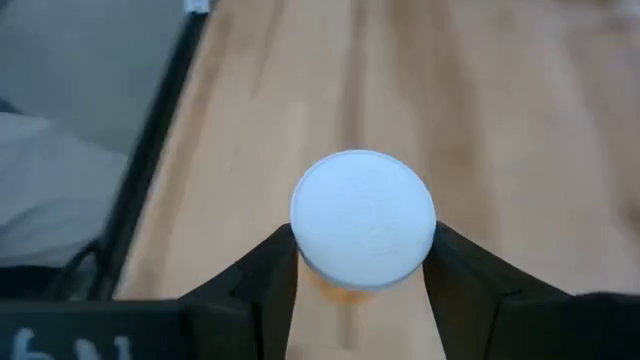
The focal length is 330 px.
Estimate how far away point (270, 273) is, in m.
0.076
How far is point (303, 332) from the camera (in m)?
0.182
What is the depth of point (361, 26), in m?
0.291
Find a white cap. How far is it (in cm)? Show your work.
Location: (363, 211)
Edges: (291, 220), (435, 220)
Apparent size = 435 − 291 = 144 px
Actual size ≈ 4.2 cm
Distance = focal length × actual size / apparent size = 330 × 4.2 / 144 = 9.6 cm
